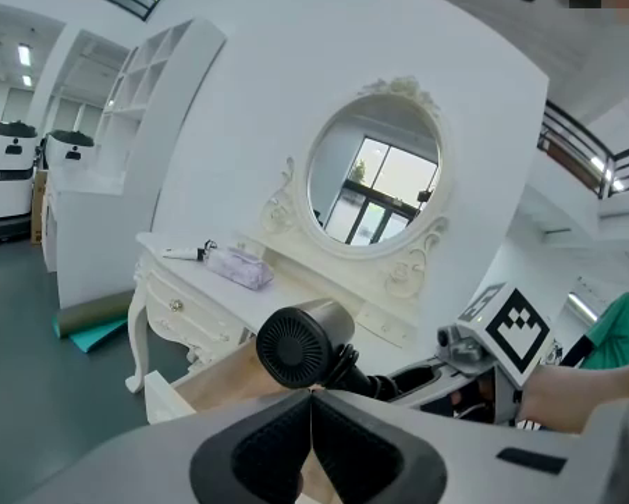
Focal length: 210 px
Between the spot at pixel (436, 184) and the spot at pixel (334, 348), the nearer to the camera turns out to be the spot at pixel (334, 348).
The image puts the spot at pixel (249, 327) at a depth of 0.394 m.
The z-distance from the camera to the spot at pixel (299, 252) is 0.770 m.
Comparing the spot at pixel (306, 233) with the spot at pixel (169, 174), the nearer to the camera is the spot at pixel (306, 233).
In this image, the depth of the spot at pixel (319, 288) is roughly 0.698 m.
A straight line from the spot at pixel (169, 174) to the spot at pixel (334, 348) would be 1.448 m long.
